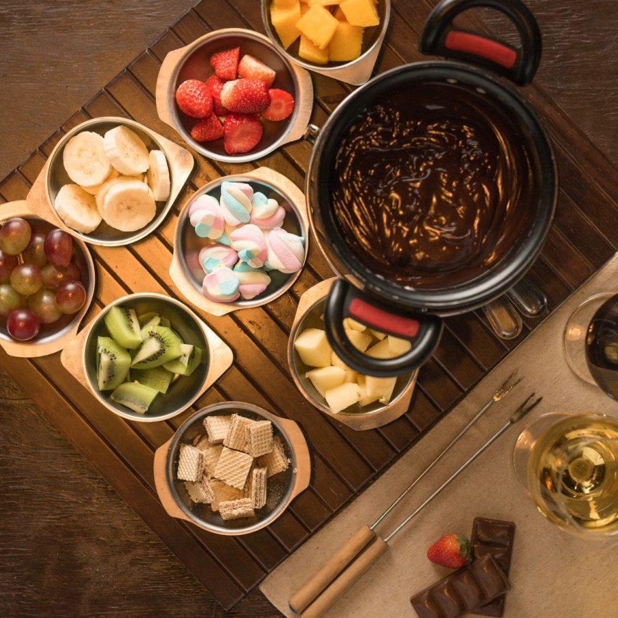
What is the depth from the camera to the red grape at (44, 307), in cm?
61.3
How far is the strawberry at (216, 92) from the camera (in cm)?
60.4
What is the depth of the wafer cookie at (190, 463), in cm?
61.7
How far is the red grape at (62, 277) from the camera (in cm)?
61.6
